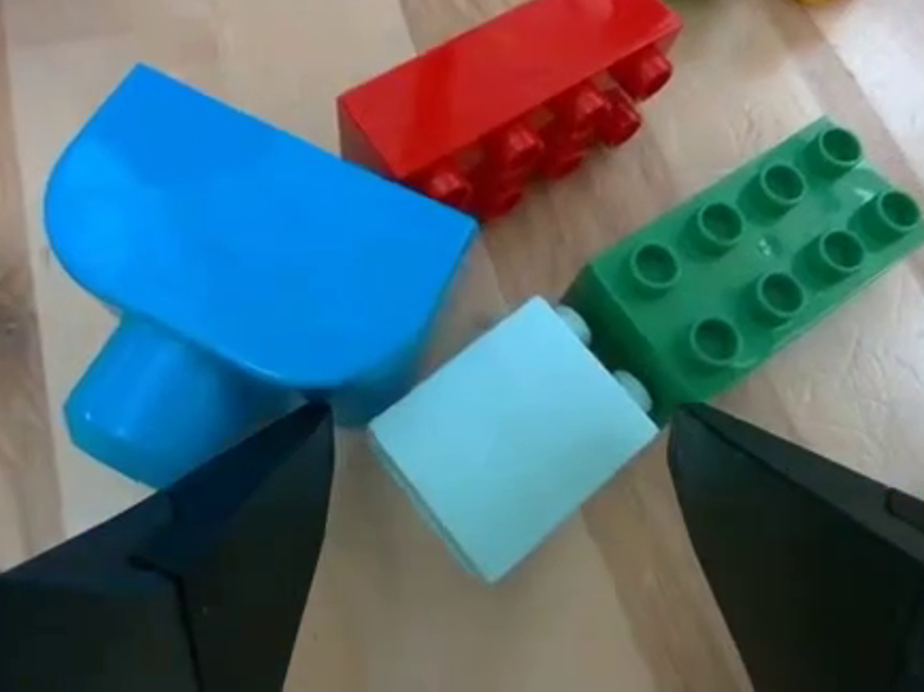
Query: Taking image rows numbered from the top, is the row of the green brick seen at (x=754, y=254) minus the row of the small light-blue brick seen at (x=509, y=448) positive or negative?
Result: Negative.
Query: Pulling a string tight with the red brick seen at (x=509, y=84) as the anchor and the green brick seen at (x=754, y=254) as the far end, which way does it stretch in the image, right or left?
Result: Right.
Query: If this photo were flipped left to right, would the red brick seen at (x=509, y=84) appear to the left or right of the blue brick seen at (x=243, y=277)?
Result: Left.
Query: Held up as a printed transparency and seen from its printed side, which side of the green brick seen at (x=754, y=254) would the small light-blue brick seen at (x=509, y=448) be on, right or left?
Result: Left.
